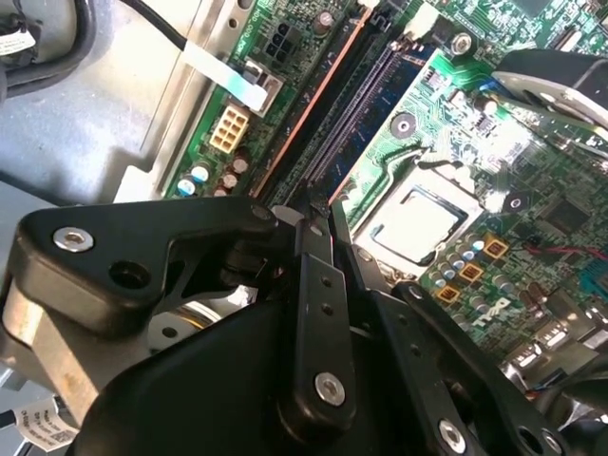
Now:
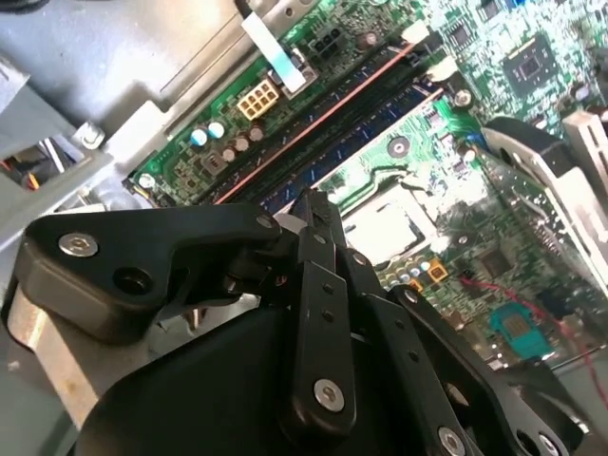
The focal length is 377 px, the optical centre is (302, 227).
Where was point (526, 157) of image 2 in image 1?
[558, 94]
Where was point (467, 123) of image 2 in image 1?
[477, 70]
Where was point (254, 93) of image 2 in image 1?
[222, 124]
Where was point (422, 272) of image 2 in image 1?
[476, 252]
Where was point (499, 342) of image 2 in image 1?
[599, 305]
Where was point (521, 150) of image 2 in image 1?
[549, 88]
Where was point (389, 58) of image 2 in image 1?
[349, 34]
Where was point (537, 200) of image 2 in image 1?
[591, 142]
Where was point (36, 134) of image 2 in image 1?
hidden
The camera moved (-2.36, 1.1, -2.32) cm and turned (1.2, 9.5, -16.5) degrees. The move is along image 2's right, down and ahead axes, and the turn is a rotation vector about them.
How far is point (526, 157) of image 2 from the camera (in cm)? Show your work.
In image 1: (558, 94)
Lens distortion: small
Without the rotation = (558, 94) rotated by (-1.2, -9.5, 16.5) degrees = (497, 177)
Disparity in x = 497 - 526 = -29 px
Pixels from centre = 497 - 302 = 195 px
Depth = (focal length * move right - pixels from centre * move ahead) / disparity = (377 * (-2.36) - 195 * (-2.32)) / (-29) = (-889.72 - (-452.4)) / (-29) = -437.32 / (-29) = 15.1 cm
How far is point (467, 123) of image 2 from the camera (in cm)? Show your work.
In image 1: (477, 70)
Lens distortion: small
Without the rotation = (477, 70) rotated by (-1.2, -9.5, 16.5) degrees = (438, 133)
Disparity in x = 438 - 467 = -29 px
Pixels from centre = 438 - 302 = 136 px
Depth = (focal length * move right - pixels from centre * move ahead) / disparity = (377 * (-2.36) - 136 * (-2.32)) / (-29) = (-889.72 - (-315.52)) / (-29) = -574.2 / (-29) = 19.8 cm
